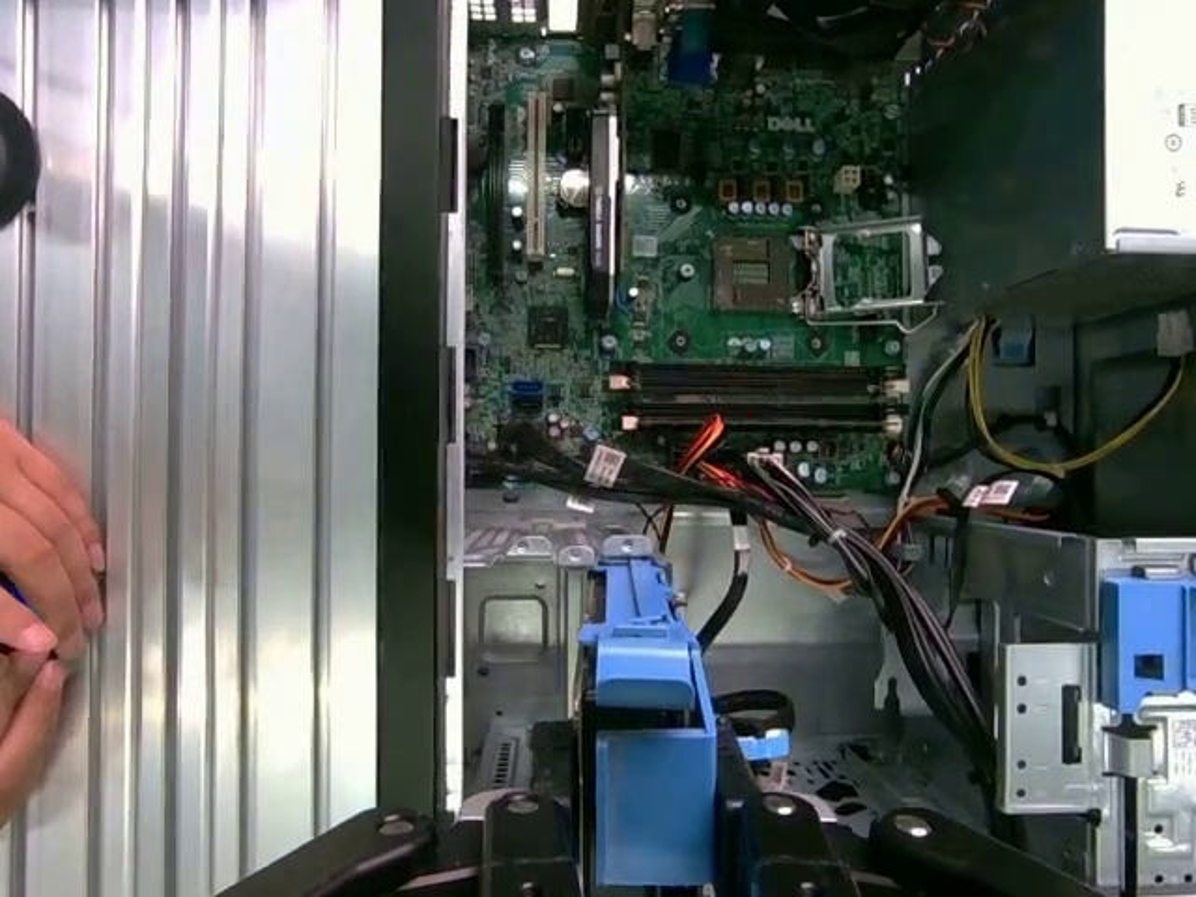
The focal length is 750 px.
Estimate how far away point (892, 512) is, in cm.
40.8
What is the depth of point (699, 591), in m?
0.42
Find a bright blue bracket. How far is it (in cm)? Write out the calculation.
Pixel: (1148, 615)
Edge pixels: (1147, 580), (1147, 694)
Size in the image = 694 - 580 = 114 px
True size ~ 4.0 cm
Distance = focal length * true size / size in the image = 750 * 4.0 / 114 = 26.3 cm
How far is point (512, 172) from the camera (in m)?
0.39
